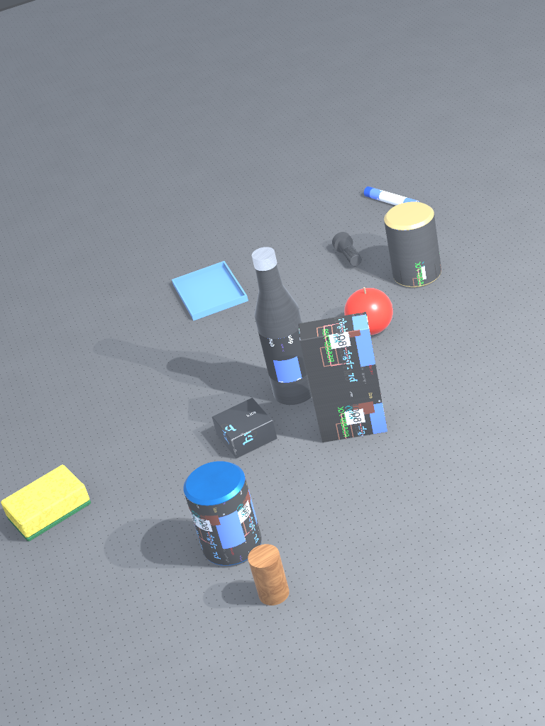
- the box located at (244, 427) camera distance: 1.68 m.
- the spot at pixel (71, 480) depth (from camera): 1.67 m.
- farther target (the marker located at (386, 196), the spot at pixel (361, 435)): The marker located at (386, 196).
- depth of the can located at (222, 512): 1.48 m.
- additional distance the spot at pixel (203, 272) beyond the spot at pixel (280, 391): 0.31 m.
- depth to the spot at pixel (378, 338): 1.84 m.
